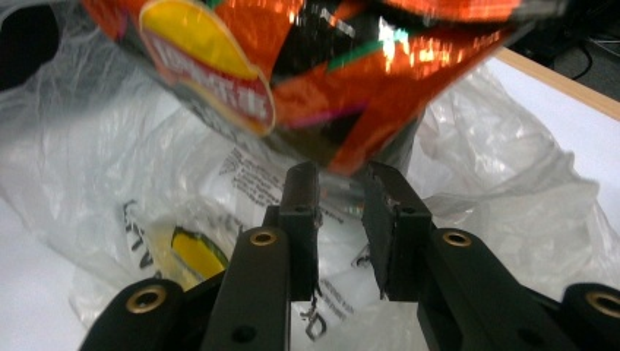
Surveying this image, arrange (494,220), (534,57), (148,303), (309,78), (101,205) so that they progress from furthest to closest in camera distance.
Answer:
1. (534,57)
2. (101,205)
3. (494,220)
4. (309,78)
5. (148,303)

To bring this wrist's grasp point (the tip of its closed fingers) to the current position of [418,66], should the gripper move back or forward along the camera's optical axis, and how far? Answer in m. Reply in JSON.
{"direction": "back", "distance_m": 0.027}

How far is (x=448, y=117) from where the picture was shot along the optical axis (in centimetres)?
28.4

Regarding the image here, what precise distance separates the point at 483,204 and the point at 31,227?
352mm

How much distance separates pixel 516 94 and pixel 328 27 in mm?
308

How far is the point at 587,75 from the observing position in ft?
4.344

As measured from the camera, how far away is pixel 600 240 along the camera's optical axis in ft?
0.702

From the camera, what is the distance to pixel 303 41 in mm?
92

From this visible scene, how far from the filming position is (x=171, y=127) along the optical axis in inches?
11.51

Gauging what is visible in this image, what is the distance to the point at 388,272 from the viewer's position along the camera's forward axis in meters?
0.079

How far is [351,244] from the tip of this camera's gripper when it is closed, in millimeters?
119

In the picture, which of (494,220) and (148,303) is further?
(494,220)

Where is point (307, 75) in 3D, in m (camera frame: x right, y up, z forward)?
(-0.001, 0.030, 0.096)

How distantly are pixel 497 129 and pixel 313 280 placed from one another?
0.271 metres

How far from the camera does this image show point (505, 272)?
2.33 inches

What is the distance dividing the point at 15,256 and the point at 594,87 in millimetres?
1771

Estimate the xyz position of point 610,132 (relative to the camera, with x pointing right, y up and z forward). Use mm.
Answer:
(265, 38, 279)

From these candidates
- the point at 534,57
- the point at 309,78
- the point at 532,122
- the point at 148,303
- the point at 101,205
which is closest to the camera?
the point at 148,303

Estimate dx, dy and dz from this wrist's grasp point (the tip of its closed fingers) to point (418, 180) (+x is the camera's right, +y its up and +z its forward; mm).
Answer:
(78, 2, 140)

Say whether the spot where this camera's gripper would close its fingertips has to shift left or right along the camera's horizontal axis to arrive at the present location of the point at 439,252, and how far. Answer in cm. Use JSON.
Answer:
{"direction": "right", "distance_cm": 1.8}

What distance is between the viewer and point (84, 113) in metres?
0.314

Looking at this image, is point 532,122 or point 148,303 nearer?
point 148,303

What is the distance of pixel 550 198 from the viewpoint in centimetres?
23.6

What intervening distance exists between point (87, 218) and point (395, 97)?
0.872 ft

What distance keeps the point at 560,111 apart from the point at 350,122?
29.9 centimetres

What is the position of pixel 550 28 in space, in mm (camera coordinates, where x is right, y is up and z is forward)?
(923, 562, 1209)

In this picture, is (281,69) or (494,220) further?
(494,220)
